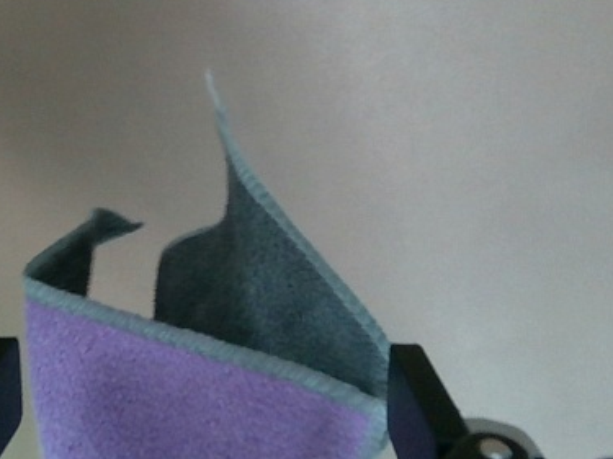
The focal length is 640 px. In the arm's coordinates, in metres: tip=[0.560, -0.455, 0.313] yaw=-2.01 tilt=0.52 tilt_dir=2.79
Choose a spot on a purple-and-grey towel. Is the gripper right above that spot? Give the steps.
Purple-and-grey towel: pixel (231, 409)
Spot straight below the gripper: (205, 348)
Offset right in the picture: about 0.006 m
Offset up in the picture: about -0.015 m
Picture right, in the arm's axes = (cos(yaw), sin(yaw)) = (cos(-2.01), sin(-2.01)) = (-0.425, -0.905)
Picture up, in the arm's axes = (-sin(yaw), cos(yaw)) = (0.905, -0.425)
Move = offset right * picture right + offset up * picture up = 0.006 * (-0.425, -0.905) + (-0.015) * (0.905, -0.425) = (-0.016, 0.001) m
New position = tip + move = (0.560, -0.455) + (-0.016, 0.001) = (0.544, -0.454) m
Length of the move = sqrt((-0.016)^2 + 0.001^2) = 0.016 m
Lined up (within 0.02 m)? 0.016 < 0.02, so yes
